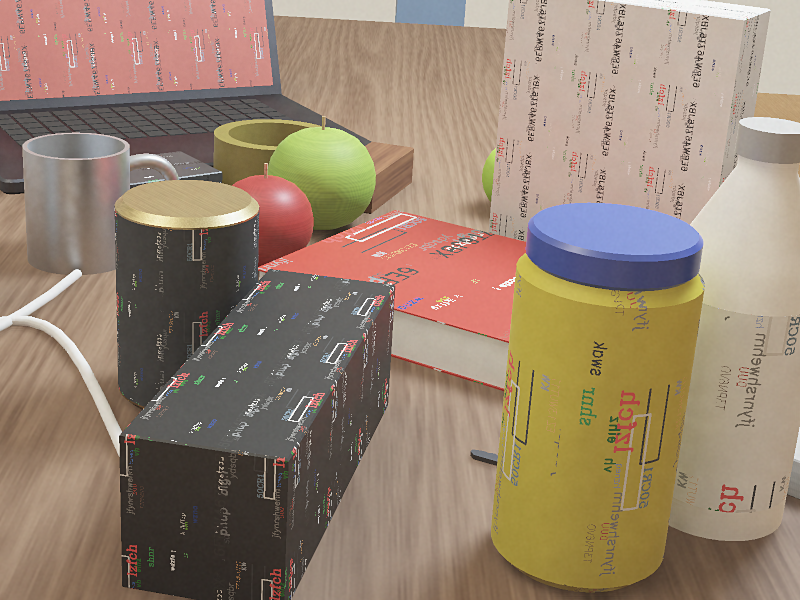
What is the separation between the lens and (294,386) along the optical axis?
0.568 metres

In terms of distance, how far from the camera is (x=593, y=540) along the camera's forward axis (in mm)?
545

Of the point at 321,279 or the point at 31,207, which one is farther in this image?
the point at 31,207

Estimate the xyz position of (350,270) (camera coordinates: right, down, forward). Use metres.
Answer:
(-0.031, -0.018, 0.825)

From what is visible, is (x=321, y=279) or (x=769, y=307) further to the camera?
(x=321, y=279)

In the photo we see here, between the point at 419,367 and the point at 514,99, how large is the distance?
234 millimetres

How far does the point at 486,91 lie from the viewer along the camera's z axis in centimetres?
148.7

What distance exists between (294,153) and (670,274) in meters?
0.490

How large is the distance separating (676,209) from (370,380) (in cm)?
30.7

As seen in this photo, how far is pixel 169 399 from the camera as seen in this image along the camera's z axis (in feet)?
1.800

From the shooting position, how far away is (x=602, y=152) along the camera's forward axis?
34.80 inches

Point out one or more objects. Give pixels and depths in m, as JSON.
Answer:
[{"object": "can", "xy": [177, 274], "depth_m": 0.657}, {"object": "mug", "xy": [78, 198], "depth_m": 0.856}]

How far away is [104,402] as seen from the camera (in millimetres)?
688

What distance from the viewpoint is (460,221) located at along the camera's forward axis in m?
1.033

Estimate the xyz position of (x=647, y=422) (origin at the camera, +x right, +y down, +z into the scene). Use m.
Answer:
(0.099, 0.049, 0.529)

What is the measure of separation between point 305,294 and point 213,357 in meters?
0.091

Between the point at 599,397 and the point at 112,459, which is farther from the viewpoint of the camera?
the point at 112,459

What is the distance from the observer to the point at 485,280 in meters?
0.822
